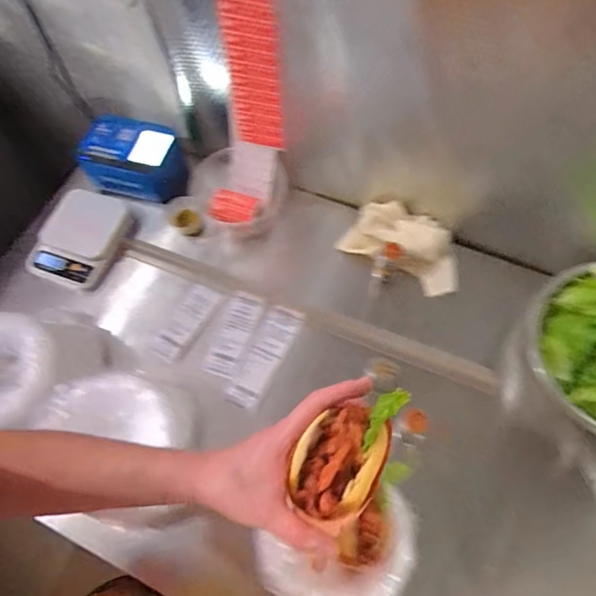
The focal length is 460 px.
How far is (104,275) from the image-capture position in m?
0.839

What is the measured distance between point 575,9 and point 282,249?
52.8 cm

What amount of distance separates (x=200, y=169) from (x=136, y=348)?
0.348m

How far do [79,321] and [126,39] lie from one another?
490 mm

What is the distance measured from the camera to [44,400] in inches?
25.22

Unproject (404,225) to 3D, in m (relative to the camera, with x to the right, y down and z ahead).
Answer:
(0.185, -0.126, 0.804)

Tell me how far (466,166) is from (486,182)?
48 millimetres

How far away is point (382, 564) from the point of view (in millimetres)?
532

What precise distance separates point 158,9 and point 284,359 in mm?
567

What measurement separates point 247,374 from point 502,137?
53.8 cm

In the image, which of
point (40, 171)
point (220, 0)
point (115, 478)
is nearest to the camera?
point (115, 478)

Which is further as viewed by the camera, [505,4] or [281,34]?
[281,34]

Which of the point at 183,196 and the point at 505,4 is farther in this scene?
the point at 183,196

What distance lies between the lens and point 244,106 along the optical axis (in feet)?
2.519

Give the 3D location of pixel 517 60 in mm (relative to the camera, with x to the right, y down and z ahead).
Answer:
(284, -307, 600)

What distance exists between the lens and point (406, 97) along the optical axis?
0.661 metres

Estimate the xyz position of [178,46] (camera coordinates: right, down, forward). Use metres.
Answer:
(-0.192, -0.405, 0.748)

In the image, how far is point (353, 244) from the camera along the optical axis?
827mm

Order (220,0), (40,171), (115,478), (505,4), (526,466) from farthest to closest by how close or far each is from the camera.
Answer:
(40,171) > (526,466) > (220,0) > (505,4) > (115,478)

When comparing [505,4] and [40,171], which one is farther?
[40,171]

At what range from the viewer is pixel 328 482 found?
344mm

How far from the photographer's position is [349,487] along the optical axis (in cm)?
34.1

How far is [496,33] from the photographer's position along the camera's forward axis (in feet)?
1.876
